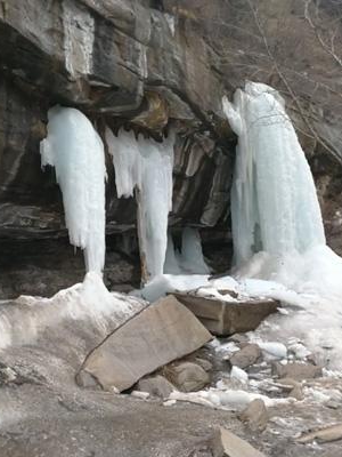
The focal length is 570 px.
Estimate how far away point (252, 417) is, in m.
4.84
